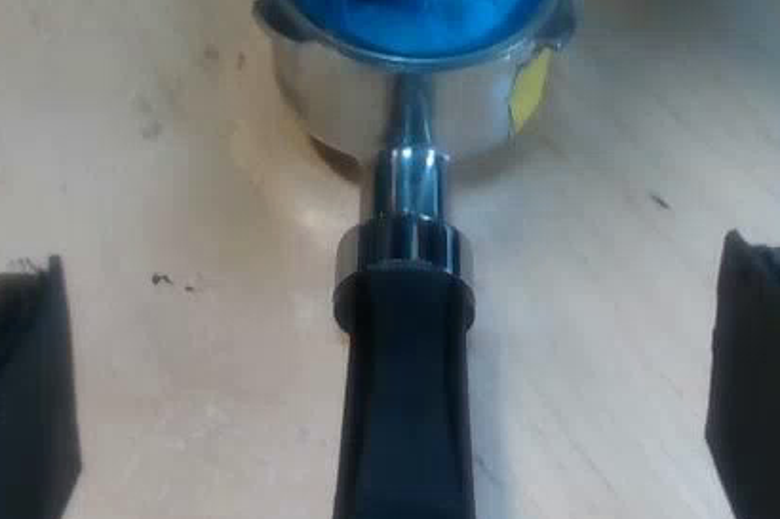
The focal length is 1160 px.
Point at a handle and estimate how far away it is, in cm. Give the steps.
Position in the image: (402, 312)
Edges: (345, 404), (467, 404)
Apparent size = 467 − 345 = 122 px
Real size ≈ 2.0 cm
Depth = focal length × real size / apparent size = 1160 × 2.0 / 122 = 19.0 cm
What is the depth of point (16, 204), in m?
0.239
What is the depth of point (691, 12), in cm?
28.4
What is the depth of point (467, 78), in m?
0.220
